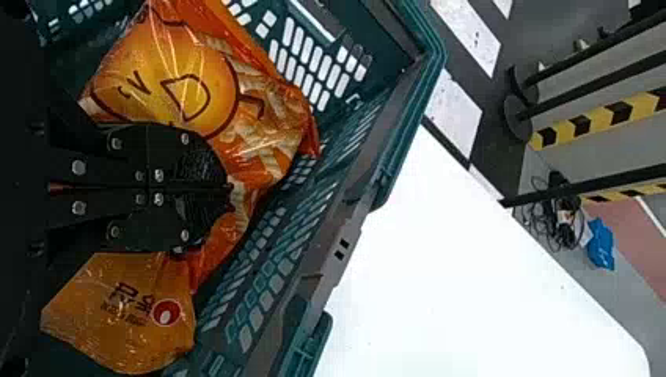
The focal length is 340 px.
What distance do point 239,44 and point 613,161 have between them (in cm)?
249.2

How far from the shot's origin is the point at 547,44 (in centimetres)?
273.7

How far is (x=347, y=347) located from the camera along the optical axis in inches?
12.40

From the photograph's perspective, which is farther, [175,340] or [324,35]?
[324,35]

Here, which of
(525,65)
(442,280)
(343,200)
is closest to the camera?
(343,200)

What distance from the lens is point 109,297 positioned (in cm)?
20.2

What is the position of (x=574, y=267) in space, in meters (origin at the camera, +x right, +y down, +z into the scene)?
(1.535, 0.516, 2.150)

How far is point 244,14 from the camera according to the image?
0.282m

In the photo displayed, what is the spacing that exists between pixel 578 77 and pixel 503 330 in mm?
2441

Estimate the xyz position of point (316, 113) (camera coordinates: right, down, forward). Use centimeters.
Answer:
(-1.7, -7.3, 34.2)

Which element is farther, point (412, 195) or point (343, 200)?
point (412, 195)

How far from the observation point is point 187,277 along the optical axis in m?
0.227

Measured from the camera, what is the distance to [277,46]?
0.301 m

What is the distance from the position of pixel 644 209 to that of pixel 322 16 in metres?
4.139

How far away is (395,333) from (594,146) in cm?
232.0

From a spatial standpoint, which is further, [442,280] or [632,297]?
[632,297]

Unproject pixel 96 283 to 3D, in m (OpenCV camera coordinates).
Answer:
(-0.140, 0.057, 0.200)

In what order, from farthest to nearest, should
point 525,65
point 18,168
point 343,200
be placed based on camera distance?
point 525,65
point 343,200
point 18,168

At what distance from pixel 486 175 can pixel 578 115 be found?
73.2 centimetres

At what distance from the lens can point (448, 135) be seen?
1.766 metres

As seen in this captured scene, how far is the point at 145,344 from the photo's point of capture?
205 mm

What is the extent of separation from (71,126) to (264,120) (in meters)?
0.133

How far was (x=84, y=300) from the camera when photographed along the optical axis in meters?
0.197
